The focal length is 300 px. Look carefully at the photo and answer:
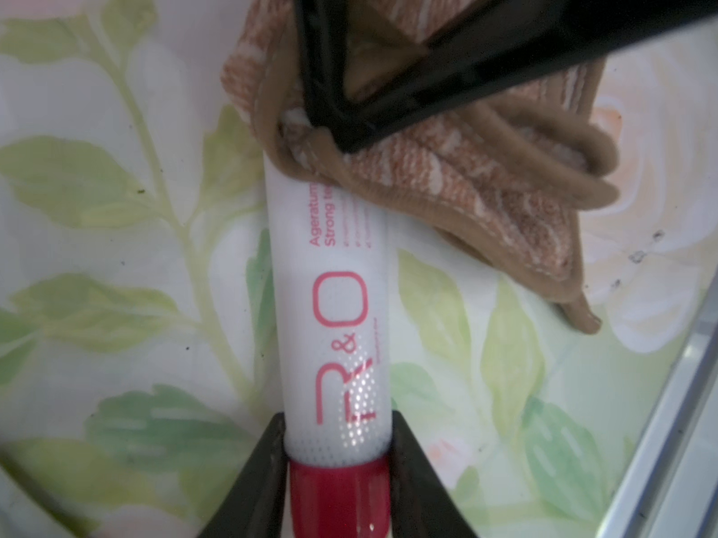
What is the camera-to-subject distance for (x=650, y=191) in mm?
136

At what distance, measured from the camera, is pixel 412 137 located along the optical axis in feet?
0.26

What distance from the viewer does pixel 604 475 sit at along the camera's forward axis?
0.12m

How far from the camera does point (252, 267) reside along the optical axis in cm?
9.7

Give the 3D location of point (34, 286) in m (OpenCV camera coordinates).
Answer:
(-0.096, 0.005, 0.084)

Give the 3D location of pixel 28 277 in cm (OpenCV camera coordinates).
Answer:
(-9.8, 0.2, 8.4)

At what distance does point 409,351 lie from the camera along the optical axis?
0.353ft

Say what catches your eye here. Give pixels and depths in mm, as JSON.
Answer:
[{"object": "desk", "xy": [59, 232], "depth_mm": 87}, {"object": "toothpaste tube", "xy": [329, 303], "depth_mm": 81}]

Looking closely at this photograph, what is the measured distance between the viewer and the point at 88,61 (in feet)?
0.30

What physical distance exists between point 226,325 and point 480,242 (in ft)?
0.26

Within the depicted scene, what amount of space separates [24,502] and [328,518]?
0.274 feet

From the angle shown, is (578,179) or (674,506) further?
(674,506)

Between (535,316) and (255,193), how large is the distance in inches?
4.42

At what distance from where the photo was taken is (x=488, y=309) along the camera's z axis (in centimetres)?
11.6

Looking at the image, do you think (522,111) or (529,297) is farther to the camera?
(529,297)

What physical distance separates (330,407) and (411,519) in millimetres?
29

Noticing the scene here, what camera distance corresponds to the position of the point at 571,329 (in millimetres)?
123
